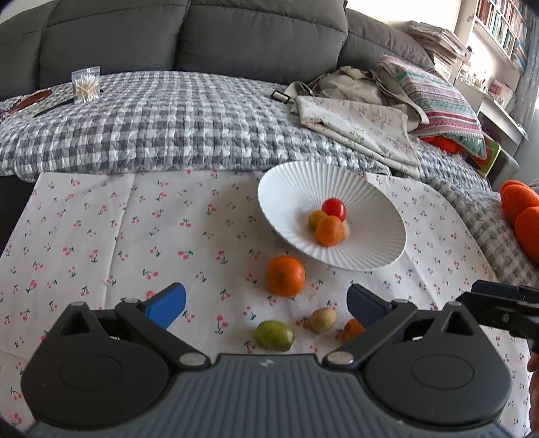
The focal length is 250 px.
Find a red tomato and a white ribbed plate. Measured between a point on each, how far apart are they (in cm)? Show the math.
Red tomato: at (334, 207), depth: about 33.4 cm
White ribbed plate: at (294, 189), depth: about 36.8 cm
Offset in the image plane: about 5.8 cm
Depth offset = 36.8 - 33.4 = 3.4 cm
Distance = sqrt(offset in the image plane^2 + depth offset^2) = sqrt(5.8^2 + 3.4^2) = 6.7 cm
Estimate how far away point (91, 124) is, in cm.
32.4
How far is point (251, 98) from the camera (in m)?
0.548
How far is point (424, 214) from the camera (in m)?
0.418
